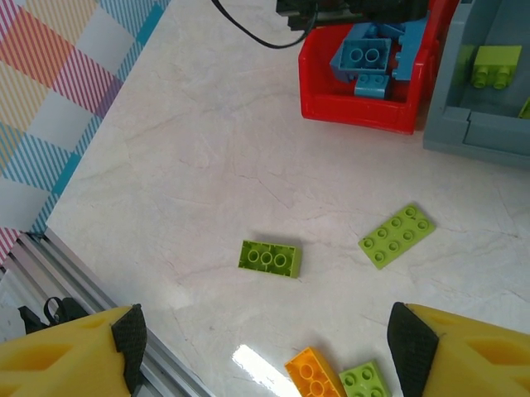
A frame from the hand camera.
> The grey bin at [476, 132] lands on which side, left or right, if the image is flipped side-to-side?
left
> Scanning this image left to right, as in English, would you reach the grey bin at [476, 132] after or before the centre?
after
